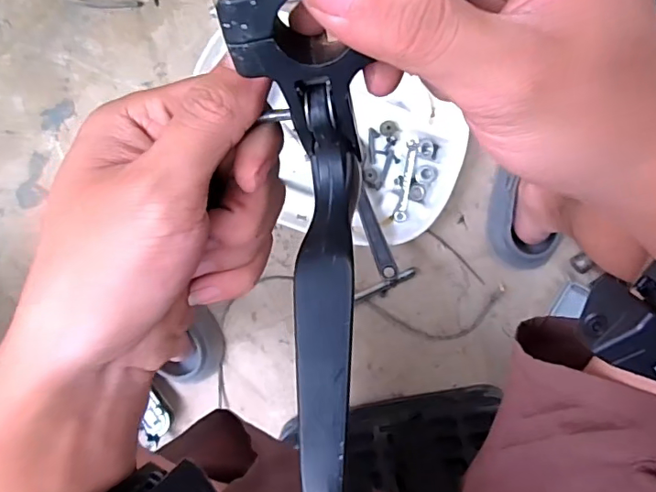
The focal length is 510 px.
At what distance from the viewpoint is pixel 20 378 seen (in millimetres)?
164

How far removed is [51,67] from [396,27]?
0.74 meters

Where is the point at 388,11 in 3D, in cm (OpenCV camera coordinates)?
(1.4, -5.5, 11.8)

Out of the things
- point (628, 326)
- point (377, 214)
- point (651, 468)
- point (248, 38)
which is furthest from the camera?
point (377, 214)

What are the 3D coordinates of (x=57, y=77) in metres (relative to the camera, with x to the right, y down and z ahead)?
(-0.380, -0.237, 0.707)

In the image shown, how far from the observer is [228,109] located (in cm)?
15.5

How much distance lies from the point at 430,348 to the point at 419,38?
61.3 cm

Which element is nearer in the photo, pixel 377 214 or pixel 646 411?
pixel 646 411

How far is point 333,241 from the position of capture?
0.16 meters

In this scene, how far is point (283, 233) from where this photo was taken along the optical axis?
0.69m

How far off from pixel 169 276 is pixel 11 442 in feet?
0.27

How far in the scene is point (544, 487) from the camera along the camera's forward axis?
33.5 cm

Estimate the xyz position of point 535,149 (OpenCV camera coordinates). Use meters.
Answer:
(0.058, -0.027, 0.143)

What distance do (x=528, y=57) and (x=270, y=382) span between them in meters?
0.62

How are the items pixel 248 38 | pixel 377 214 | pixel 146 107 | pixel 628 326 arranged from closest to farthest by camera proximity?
pixel 248 38
pixel 146 107
pixel 628 326
pixel 377 214

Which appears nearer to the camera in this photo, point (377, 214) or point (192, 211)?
point (192, 211)

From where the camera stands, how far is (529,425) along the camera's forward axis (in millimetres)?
369

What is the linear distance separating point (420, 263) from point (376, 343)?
0.12m

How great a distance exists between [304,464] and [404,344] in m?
0.57

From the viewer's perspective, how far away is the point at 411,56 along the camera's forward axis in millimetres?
122

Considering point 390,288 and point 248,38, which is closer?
point 248,38

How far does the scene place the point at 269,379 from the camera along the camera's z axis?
684 millimetres

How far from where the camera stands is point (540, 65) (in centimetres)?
12.6
